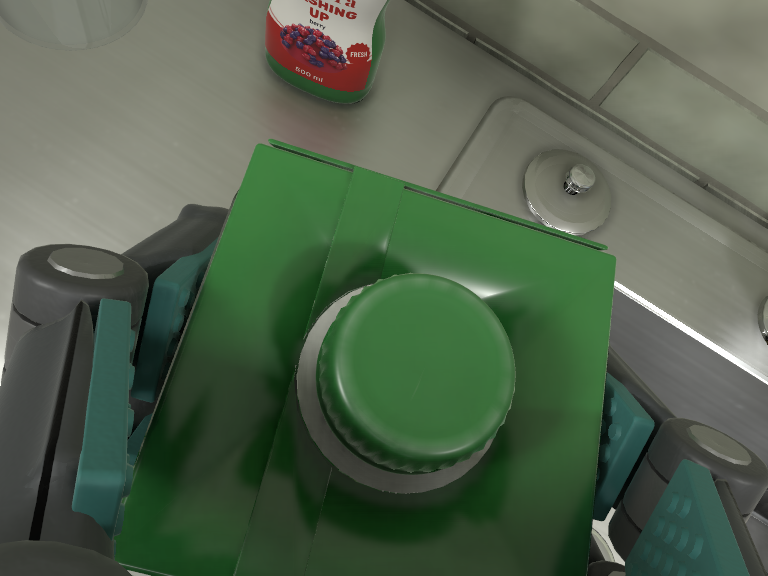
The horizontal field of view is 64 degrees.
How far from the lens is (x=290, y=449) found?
0.085 meters

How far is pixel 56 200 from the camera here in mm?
366

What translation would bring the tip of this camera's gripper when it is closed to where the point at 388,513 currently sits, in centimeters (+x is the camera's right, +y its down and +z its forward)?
(0.4, 0.9, -4.1)

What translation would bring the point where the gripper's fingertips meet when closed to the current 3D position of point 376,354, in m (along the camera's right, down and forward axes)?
(0.002, -0.014, -0.049)

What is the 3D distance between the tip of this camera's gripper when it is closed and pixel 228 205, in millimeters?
287

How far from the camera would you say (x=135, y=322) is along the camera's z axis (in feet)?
0.270

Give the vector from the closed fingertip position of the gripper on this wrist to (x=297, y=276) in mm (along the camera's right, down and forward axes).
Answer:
(-10, -24, -32)

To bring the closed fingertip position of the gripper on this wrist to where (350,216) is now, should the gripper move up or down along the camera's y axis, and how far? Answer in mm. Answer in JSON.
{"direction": "up", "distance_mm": 34}

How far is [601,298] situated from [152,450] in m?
0.075

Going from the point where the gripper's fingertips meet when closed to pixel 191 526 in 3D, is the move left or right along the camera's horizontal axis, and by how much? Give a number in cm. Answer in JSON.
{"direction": "left", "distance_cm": 2.2}

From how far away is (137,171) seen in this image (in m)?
0.382

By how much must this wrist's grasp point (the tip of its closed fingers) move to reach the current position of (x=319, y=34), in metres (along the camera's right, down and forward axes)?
(-0.036, -0.177, 0.245)

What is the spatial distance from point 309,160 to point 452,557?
6.5 cm

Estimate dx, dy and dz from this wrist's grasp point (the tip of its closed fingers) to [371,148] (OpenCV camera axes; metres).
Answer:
(-0.006, -0.119, 0.296)

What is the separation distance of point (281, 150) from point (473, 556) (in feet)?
0.229

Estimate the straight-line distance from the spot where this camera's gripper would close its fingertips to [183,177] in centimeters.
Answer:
30.3

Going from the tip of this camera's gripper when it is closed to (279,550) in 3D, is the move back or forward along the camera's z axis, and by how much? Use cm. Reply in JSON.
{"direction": "back", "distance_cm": 4.6}

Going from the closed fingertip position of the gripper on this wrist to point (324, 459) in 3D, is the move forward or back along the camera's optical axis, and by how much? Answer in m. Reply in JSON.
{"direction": "back", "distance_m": 0.040}

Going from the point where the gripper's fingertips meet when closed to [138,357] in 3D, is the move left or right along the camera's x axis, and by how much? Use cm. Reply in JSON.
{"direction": "left", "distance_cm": 3.3}

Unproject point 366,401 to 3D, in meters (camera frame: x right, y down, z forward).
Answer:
(-0.002, 0.014, 0.076)
